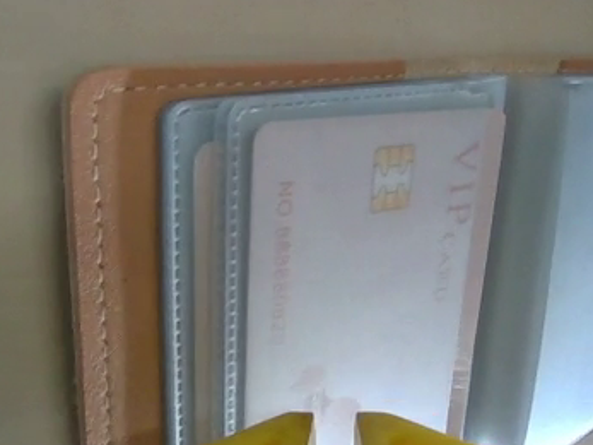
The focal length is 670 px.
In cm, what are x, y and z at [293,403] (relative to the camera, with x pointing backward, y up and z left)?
(-11.5, -3.1, 0.0)

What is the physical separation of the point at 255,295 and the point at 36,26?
1.92 inches

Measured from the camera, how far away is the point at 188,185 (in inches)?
3.73

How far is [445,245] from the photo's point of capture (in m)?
0.126

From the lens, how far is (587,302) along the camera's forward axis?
0.159 meters

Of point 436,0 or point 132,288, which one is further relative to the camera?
point 436,0

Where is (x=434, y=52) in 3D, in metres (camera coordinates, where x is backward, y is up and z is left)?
(-0.123, 0.032, -0.026)

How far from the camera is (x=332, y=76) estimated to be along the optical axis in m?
0.111

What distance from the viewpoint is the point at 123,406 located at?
0.102m

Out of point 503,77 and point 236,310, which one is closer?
point 236,310

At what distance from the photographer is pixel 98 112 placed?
9.0 centimetres

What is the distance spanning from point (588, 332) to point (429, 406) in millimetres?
53

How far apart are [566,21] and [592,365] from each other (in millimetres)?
86

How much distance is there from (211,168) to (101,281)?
0.022 metres

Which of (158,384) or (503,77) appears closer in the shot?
(158,384)

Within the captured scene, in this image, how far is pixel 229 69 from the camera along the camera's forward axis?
0.101m

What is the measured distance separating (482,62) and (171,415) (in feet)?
0.284

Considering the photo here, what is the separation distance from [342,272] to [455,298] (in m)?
0.030

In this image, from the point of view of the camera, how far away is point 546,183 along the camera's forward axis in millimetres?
137

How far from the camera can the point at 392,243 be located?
0.387 feet

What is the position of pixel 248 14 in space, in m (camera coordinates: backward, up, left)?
(-0.100, 0.031, 0.007)
